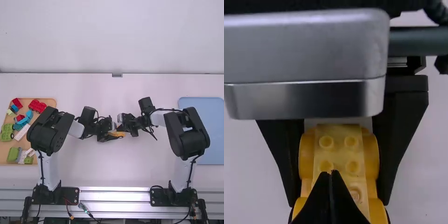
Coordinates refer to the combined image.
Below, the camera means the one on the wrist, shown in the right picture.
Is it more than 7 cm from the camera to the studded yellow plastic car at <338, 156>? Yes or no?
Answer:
Yes.
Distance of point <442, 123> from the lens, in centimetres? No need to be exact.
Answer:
Approximately 17 cm.
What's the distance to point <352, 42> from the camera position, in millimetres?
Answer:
Approximately 61 mm.
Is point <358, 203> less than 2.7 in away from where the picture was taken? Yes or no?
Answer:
No.
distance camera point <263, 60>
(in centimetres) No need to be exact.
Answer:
Approximately 6 cm.
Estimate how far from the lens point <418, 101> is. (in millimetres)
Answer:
Approximately 92 mm.
